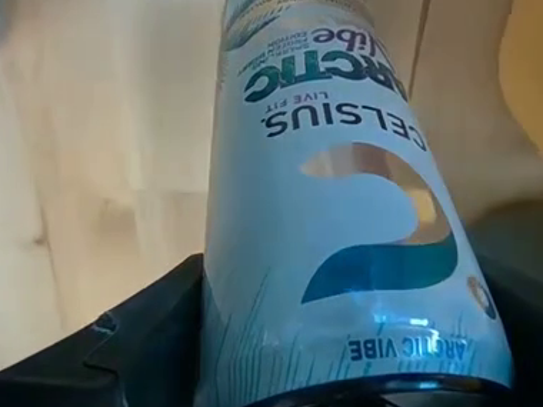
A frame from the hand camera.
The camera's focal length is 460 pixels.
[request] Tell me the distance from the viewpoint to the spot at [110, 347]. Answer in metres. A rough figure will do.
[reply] 0.07 metres.
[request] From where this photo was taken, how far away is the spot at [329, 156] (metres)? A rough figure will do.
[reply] 0.08 metres.
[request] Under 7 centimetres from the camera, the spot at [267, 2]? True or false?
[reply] False.
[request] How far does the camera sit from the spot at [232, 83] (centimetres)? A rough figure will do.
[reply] 12 centimetres.
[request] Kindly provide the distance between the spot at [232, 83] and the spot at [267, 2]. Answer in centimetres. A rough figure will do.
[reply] 3 centimetres.
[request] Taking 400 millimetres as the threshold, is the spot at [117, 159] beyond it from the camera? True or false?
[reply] False.
